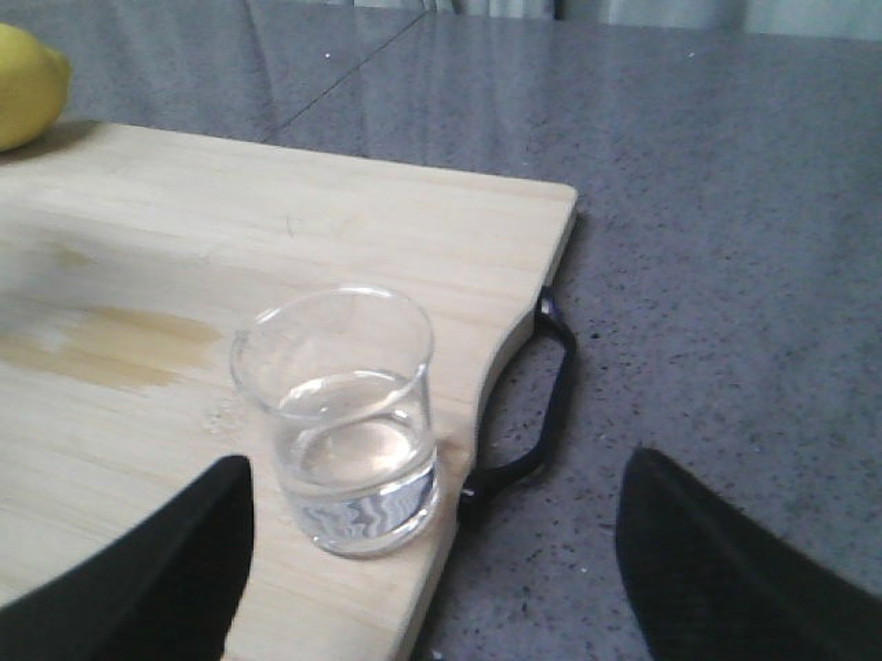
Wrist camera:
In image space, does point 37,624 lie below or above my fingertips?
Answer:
Below
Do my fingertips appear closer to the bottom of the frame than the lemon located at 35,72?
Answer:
Yes
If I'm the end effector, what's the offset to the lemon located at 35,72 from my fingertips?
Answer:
Left: 0.221 metres, then up: 0.065 metres, then forward: 0.299 metres
